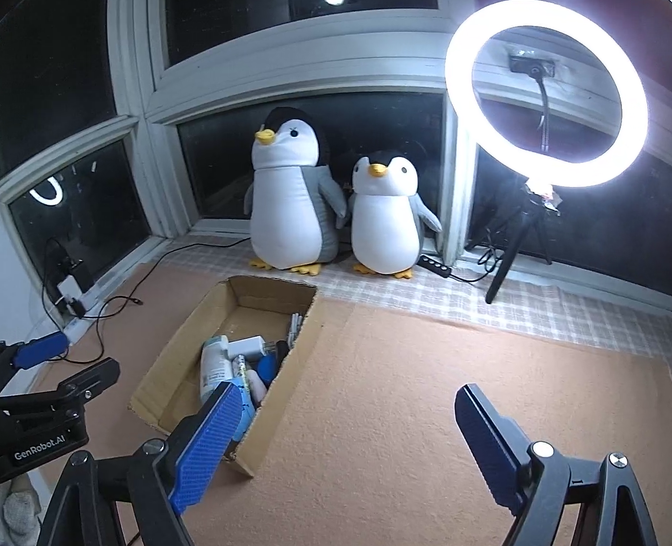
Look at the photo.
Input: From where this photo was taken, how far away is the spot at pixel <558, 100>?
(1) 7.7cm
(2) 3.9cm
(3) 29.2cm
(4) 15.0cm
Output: 3
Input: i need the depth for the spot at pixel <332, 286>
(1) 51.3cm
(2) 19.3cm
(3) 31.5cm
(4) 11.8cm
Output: 1
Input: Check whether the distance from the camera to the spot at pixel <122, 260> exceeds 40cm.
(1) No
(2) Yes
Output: 2
